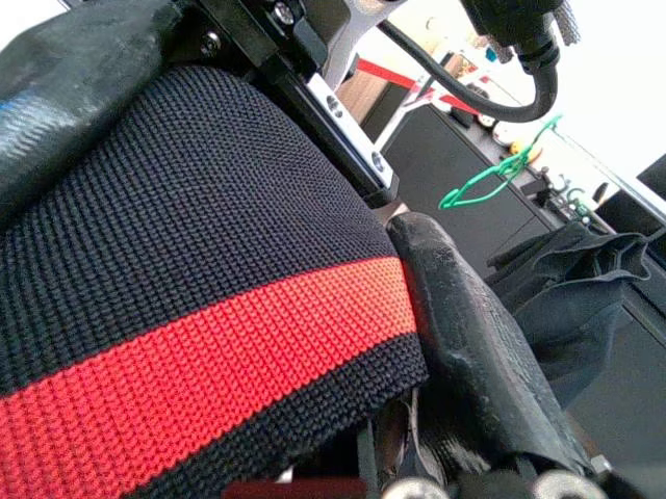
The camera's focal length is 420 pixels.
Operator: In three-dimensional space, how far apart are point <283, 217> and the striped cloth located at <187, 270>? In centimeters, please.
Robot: 1.6 cm
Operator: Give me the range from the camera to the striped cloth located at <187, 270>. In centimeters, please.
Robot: 5.8 cm
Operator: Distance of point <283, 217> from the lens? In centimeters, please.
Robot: 6.4 cm
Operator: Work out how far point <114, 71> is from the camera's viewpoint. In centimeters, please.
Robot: 6.7 cm
